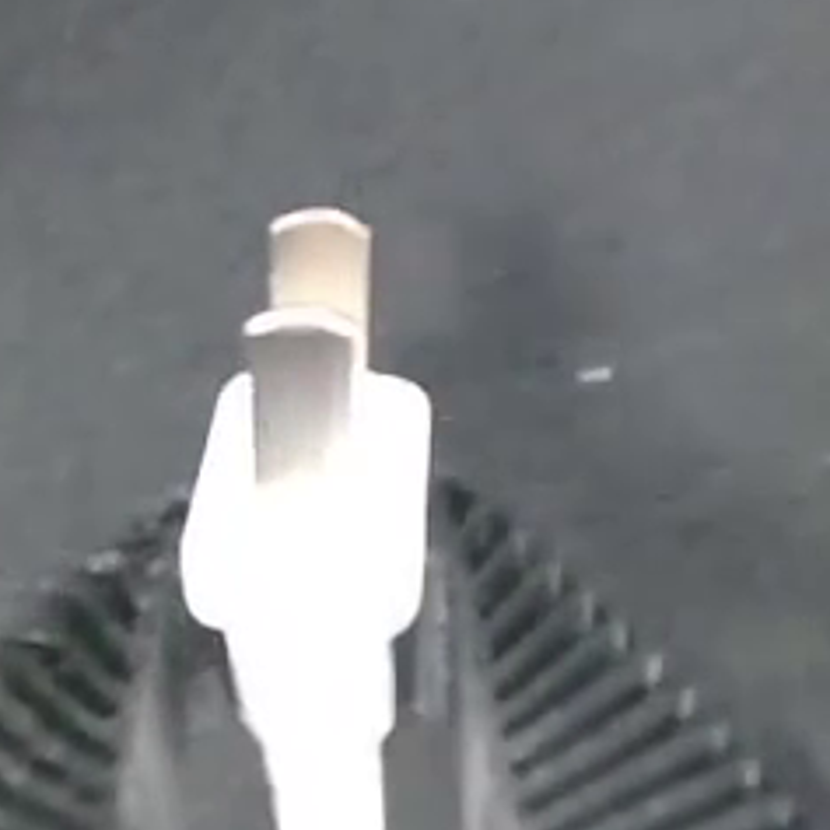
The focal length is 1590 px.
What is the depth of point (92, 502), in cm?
13.7
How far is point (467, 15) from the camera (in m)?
0.121
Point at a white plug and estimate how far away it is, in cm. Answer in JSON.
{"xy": [306, 520], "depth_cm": 10.6}
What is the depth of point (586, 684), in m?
0.101
